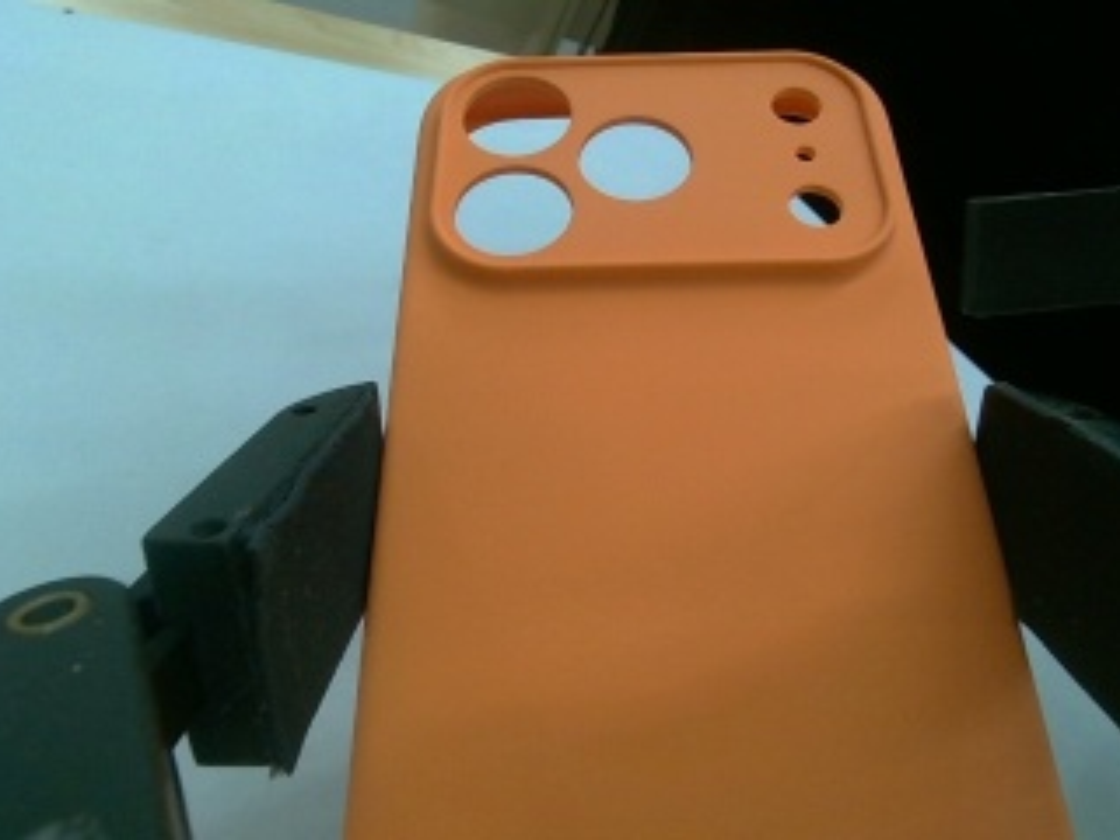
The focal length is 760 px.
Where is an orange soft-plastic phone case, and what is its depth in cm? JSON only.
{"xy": [694, 638], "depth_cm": 7.5}
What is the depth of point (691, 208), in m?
0.096
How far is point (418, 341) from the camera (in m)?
0.090
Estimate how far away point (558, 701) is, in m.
0.073
